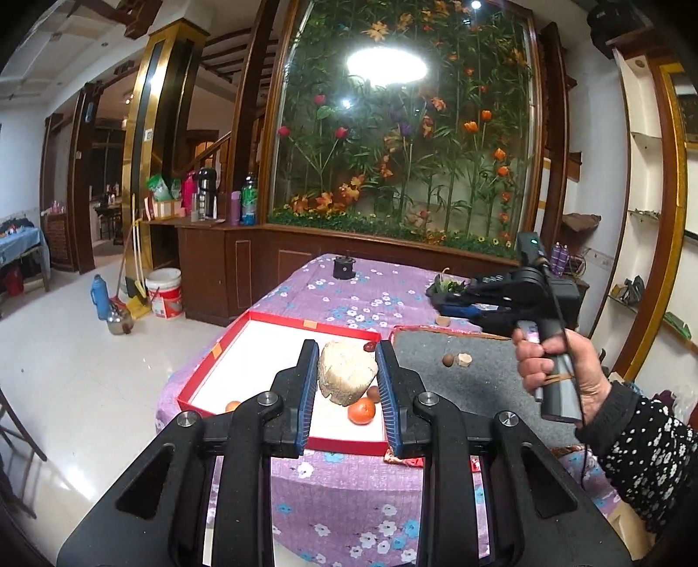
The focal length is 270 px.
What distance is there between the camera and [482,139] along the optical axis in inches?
56.13

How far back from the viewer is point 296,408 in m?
0.074

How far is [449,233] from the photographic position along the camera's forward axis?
1679 millimetres

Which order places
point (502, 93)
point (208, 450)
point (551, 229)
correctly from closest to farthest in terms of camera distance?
point (208, 450) < point (502, 93) < point (551, 229)

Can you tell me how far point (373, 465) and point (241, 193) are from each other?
5.654 feet

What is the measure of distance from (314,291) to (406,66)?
162.7cm

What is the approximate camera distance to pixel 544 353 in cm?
20.6

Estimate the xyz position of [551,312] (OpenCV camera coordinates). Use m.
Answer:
(0.209, 0.028, 0.213)

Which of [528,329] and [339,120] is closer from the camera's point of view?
[528,329]

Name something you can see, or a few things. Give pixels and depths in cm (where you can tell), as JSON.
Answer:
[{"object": "red date", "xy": [369, 347]}, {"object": "red box", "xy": [210, 362], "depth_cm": 35.7}, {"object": "black cylinder", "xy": [345, 267], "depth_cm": 84.1}, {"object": "purple flowered cloth", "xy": [349, 301], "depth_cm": 70.4}, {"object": "grey mat", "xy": [489, 384], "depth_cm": 41.2}, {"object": "small brown nut", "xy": [447, 360], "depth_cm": 46.0}]

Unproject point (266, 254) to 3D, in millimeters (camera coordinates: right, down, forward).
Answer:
(-538, -204, 1767)

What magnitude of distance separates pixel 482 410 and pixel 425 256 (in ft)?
4.545

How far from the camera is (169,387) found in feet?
1.063

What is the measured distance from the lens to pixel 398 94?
1373 mm

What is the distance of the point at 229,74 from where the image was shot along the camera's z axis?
10.266 feet

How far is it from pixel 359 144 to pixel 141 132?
1.782 metres

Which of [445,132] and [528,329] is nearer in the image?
[528,329]

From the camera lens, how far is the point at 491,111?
4.377 feet
